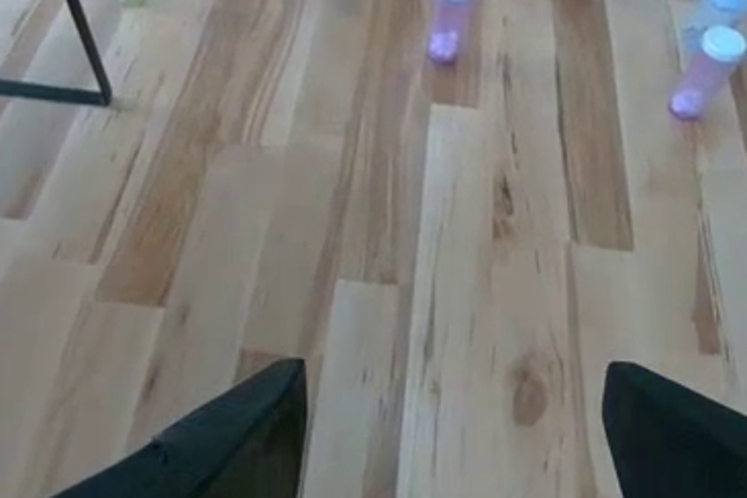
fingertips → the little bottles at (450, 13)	377 mm
